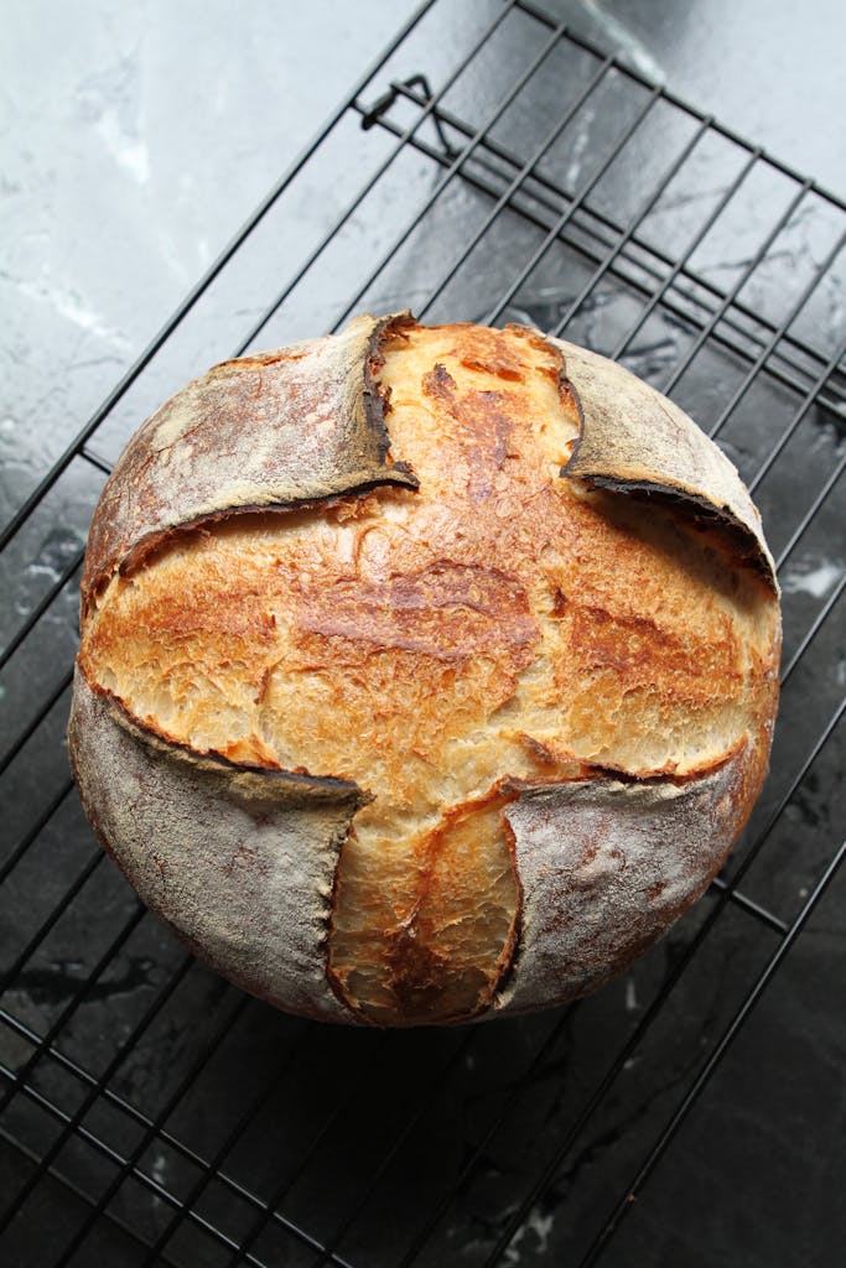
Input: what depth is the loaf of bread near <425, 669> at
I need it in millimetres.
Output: It's about 532 millimetres away.
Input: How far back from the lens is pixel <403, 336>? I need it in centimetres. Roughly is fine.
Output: Pixel <403, 336> sits about 59 centimetres away.
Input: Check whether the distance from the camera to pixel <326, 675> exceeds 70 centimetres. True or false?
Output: false
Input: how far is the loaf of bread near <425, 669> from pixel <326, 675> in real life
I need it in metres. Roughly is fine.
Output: About 0.03 metres, straight-line.
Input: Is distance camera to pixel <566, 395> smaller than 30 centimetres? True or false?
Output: false
